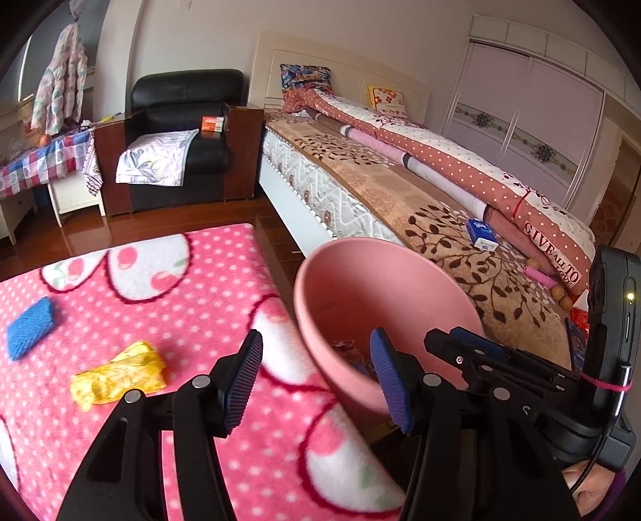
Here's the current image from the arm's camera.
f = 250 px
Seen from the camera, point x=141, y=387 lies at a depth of 14.4 cm.
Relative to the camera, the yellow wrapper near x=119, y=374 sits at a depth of 13.5 cm.
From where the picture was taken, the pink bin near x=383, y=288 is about 35.6 cm away.
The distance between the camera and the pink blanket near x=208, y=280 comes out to 25.4 cm.
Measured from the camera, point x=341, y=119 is 100.7 cm away.
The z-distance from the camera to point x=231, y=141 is 108.6 cm.
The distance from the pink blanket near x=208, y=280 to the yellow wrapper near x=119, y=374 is 14.4 cm.
